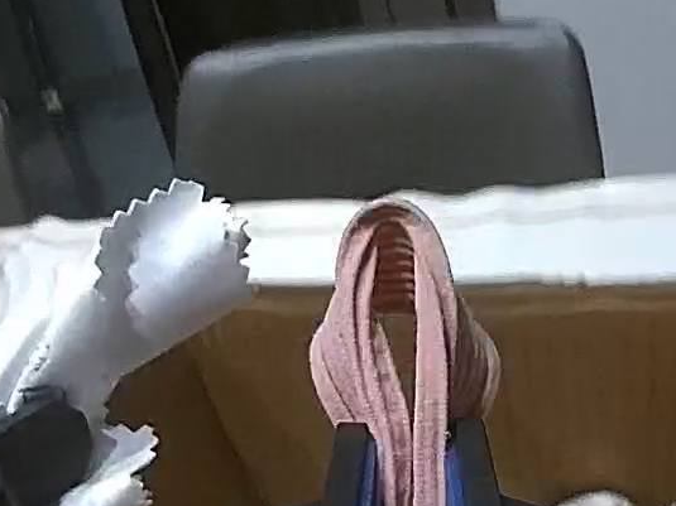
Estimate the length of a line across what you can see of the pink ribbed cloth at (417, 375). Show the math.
Real size ≈ 3.0 cm
Opposite edges: (328, 412), (494, 345)
Apparent size = sqrt((494 - 328)^2 + (412 - 345)^2) = 179 px
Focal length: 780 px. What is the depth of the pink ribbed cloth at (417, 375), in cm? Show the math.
Depth = focal length * real size / apparent size = 780 * 3.0 / 179 = 13.1 cm
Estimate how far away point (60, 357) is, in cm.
13.6
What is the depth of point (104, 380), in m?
0.143
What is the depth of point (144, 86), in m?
1.695
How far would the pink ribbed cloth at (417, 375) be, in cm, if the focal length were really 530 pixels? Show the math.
Depth = focal length * real size / apparent size = 530 * 3.0 / 179 = 8.9 cm
